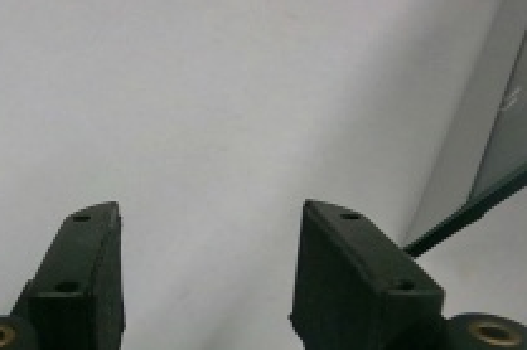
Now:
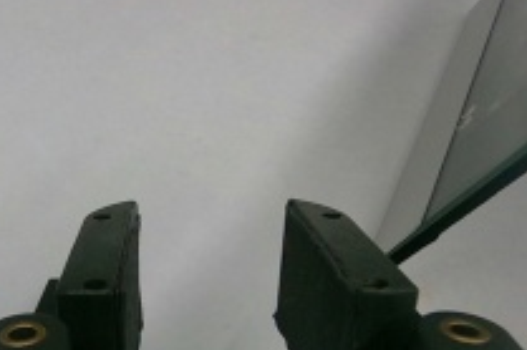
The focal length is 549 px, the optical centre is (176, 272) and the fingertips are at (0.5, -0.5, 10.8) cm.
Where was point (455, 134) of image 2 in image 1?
[499, 115]
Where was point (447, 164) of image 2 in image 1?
[492, 145]
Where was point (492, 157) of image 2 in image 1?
out of view
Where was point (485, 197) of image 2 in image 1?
out of view
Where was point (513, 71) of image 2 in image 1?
out of view
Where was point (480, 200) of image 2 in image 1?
[526, 181]
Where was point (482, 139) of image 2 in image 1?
out of view
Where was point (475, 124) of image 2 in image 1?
[520, 106]
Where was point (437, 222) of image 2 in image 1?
[482, 202]
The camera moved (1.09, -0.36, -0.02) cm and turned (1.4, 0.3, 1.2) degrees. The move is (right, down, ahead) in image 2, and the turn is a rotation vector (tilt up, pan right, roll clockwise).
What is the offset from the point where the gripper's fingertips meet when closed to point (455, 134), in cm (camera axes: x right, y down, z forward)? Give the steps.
Same point in image 1: (499, 115)
Lens distortion: small
Without the rotation = (499, 115) rotated by (-1.4, -0.3, -1.2) degrees = (490, 123)
Shift in x = 490 - 455 = 35 px
Pixels from centre = 490 - 176 = 314 px
Depth = (focal length * move right - pixels from centre * move ahead) / shift = (549 * 1.09 - 314 * (-0.02)) / 35 = (598.41 - (-6.28)) / 35 = 604.69 / 35 = 17.3 cm
Right of the camera = (x - centre x) * depth / focal length = (455 - 176) * 17.3 / 549 = 8.8 cm
Down from the camera = (y - centre y) * depth / focal length = (134 - 272) * 17.3 / 549 = -4.3 cm
From the fingertips = (right, down, depth) - fingertips = (8.8, -4.3, 17.3) - (0.5, -0.5, 10.8) = (8.3, -3.8, 6.5) cm
Between the fingers? no
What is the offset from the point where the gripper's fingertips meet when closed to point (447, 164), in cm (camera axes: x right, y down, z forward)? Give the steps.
Same point in image 1: (492, 145)
Lens distortion: small
Without the rotation = (492, 145) rotated by (-1.4, -0.3, -1.2) degrees = (484, 153)
Shift in x = 484 - 447 = 37 px
Pixels from centre = 484 - 176 = 308 px
Depth = (focal length * move right - pixels from centre * move ahead) / shift = (549 * 1.09 - 308 * (-0.02)) / 37 = (598.41 - (-6.16)) / 37 = 604.57 / 37 = 16.3 cm
Right of the camera = (x - centre x) * depth / focal length = (447 - 176) * 16.3 / 549 = 8.0 cm
Down from the camera = (y - centre y) * depth / focal length = (164 - 272) * 16.3 / 549 = -3.2 cm
From the fingertips = (right, down, depth) - fingertips = (8.0, -3.2, 16.3) - (0.5, -0.5, 10.8) = (7.5, -2.7, 5.5) cm
Between the fingers? no
